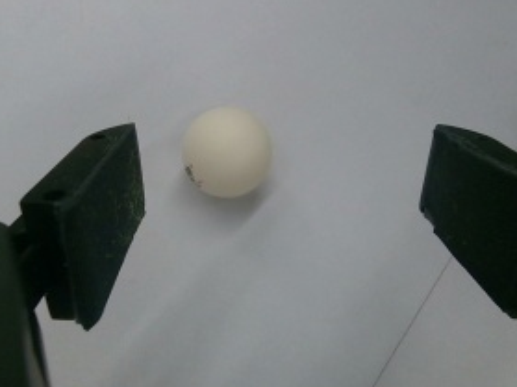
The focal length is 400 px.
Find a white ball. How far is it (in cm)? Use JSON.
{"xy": [226, 139], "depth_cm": 16.3}
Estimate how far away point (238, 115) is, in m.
0.170
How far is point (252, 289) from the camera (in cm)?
17.3
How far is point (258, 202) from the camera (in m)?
0.194
